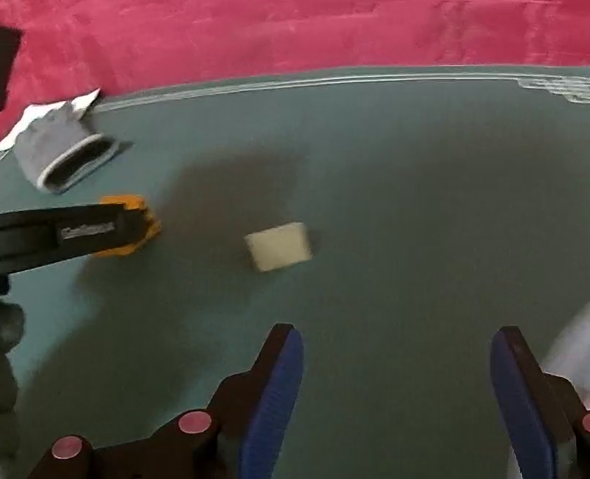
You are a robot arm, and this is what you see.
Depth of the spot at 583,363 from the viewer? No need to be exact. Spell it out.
one hundred thirty-eight millimetres

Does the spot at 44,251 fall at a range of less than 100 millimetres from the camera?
nope

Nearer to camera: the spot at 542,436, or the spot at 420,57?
the spot at 542,436

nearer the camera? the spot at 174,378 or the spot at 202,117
the spot at 174,378

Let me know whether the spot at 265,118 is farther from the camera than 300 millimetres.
yep

